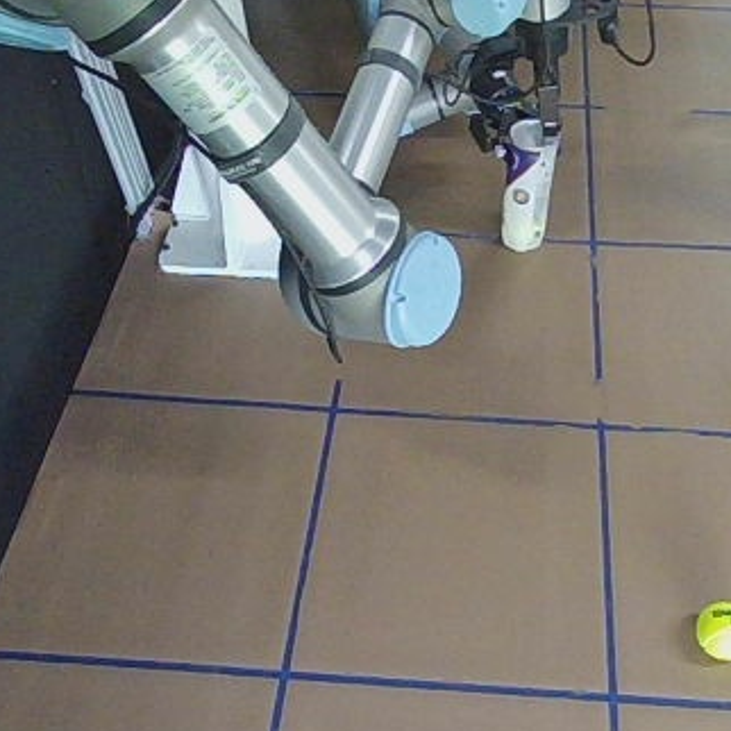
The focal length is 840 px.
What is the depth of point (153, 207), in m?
1.44
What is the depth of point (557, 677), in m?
1.02
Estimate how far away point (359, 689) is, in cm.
101.0
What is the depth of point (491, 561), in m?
1.11
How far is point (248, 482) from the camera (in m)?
1.18
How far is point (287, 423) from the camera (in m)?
1.24
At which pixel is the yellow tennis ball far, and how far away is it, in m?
(725, 629), 0.999 m
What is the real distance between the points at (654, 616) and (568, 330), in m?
0.49
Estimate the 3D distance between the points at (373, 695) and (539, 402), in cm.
50.0
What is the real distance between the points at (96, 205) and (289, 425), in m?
0.60
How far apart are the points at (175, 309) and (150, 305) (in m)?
0.04
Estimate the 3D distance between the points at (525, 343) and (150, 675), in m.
0.72
